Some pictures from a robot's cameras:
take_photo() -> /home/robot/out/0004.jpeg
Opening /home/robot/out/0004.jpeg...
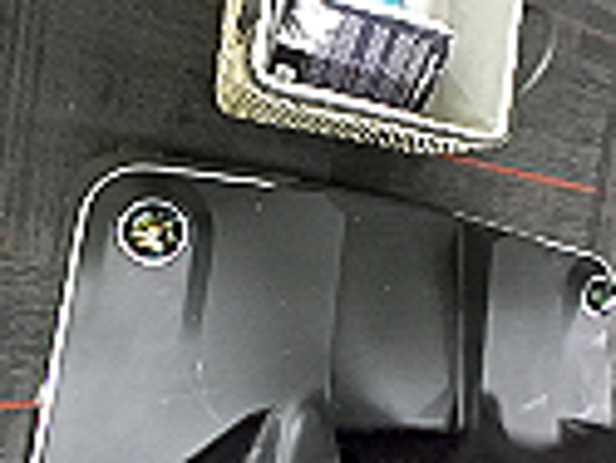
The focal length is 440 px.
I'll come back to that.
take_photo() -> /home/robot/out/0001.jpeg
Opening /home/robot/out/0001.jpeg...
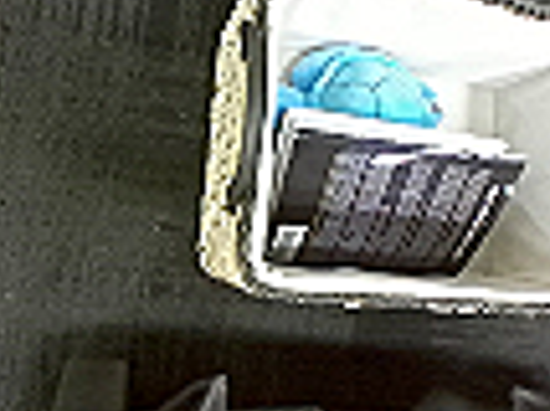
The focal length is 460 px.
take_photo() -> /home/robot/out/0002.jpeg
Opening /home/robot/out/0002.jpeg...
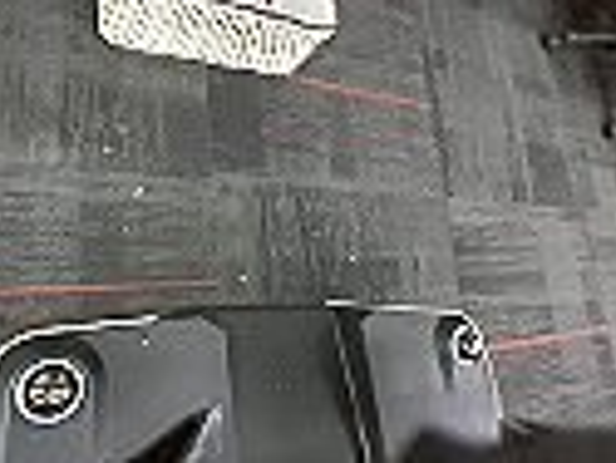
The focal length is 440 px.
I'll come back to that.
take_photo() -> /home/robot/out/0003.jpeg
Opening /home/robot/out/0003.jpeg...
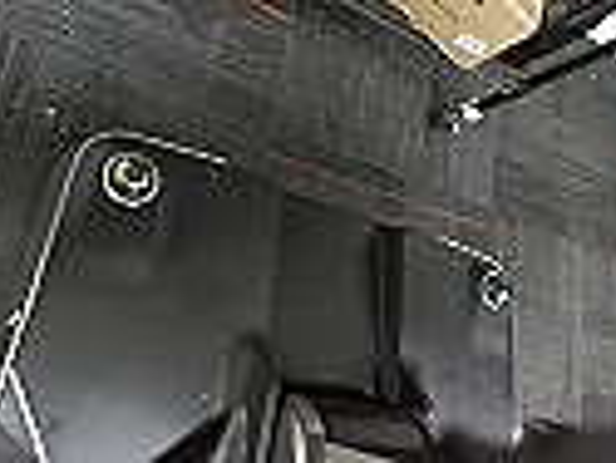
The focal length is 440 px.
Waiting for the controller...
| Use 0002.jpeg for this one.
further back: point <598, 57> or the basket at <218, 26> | Point <598, 57> |
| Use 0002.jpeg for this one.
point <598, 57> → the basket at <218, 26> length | 169.1 cm |
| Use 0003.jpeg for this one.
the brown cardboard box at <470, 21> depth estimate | 74.1 cm |
